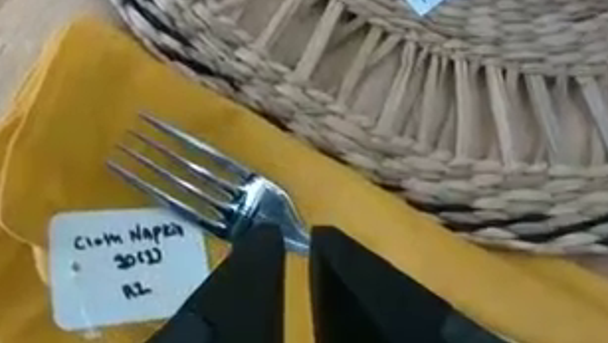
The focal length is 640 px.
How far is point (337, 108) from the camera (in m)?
0.224
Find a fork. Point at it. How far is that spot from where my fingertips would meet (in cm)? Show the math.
Where the fingertips would meet: pixel (299, 251), depth ≈ 11.0 cm
Fork: pixel (197, 191), depth ≈ 20.6 cm
Forward = object depth − fingertip depth = 20.6 − 11.0 = 9.6 cm
Right of the fingertips ≈ -2.4 cm
Down from the fingertips ≈ -0.2 cm
Straight-line distance = √(forward² + right² + down²) = √(9.6² + (-2.4)² + (-0.2)²) = 9.9 cm
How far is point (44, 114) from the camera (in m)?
0.195
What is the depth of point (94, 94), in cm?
20.1
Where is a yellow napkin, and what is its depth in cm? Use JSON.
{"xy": [40, 163], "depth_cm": 19.4}
